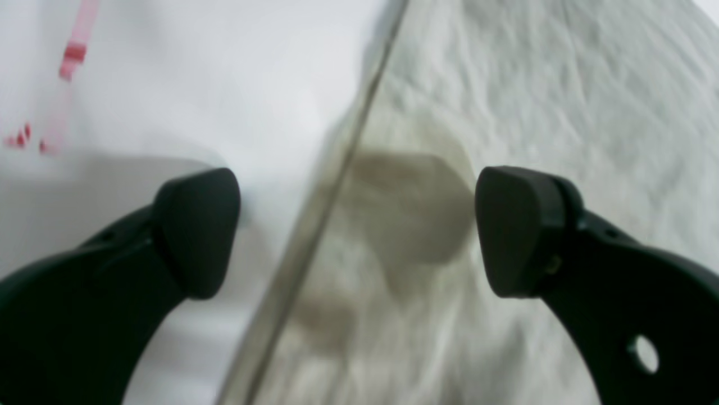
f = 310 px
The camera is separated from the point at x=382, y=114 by 13.9 centimeters.
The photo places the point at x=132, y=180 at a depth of 13.3 centimeters.
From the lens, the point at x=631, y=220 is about 13.6 centimeters away.
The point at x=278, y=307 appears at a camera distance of 12.7 centimeters.
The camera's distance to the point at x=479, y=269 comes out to 13.1 centimeters.
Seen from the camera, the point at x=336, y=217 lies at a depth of 13.4 centimeters.
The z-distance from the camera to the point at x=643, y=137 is 14.1 centimeters.
